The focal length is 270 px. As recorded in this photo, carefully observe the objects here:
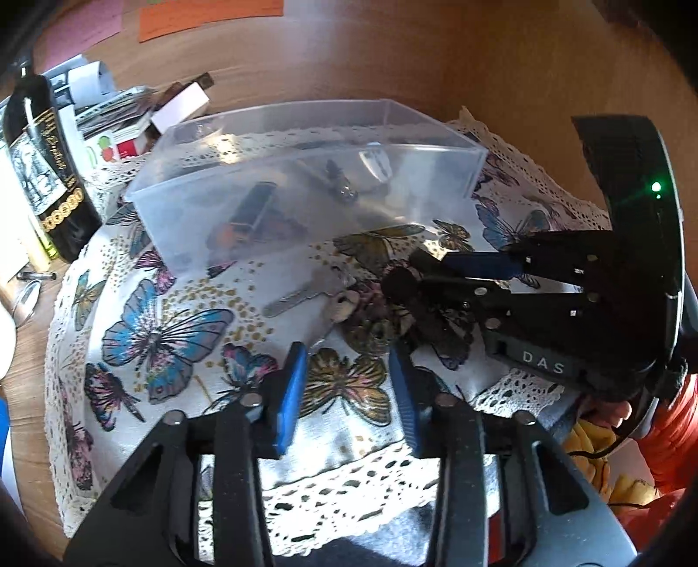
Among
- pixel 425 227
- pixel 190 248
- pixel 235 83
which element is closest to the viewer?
pixel 190 248

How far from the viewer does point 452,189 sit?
0.203 meters

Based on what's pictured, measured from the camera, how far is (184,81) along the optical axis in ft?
0.794

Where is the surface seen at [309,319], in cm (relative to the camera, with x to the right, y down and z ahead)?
(-2.3, 2.2, 15.2)

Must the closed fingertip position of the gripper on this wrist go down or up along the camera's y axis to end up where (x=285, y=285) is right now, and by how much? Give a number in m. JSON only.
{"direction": "up", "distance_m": 0.032}

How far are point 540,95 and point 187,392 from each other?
505 millimetres

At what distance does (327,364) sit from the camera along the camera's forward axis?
0.441ft

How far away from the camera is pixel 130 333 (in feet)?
0.422

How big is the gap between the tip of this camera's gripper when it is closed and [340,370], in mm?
12

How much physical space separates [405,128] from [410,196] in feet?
0.399

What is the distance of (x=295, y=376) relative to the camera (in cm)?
9.5

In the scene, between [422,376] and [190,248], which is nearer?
[422,376]

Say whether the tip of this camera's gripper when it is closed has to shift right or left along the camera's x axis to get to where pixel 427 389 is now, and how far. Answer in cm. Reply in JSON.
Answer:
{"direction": "right", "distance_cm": 2.6}

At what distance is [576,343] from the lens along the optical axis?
74 millimetres

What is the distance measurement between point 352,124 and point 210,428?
320mm

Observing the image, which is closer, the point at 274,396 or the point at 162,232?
the point at 274,396

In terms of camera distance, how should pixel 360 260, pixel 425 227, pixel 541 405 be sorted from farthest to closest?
pixel 425 227 > pixel 360 260 > pixel 541 405

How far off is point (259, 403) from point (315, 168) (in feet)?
0.411

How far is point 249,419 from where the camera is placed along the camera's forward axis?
0.229 ft

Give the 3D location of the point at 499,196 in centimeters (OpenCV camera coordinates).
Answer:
(18.0, -10.2, 27.5)

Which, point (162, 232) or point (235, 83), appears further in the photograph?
point (235, 83)

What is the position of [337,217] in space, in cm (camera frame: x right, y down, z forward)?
(-0.8, -4.5, 18.3)

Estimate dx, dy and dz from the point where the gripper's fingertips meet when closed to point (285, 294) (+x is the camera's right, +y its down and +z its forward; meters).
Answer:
(-0.039, -0.027, 0.031)

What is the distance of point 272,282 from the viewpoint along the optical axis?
0.544ft

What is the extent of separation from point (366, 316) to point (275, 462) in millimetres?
95

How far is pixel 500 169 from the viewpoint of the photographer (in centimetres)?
34.1

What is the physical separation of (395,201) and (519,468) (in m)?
0.182
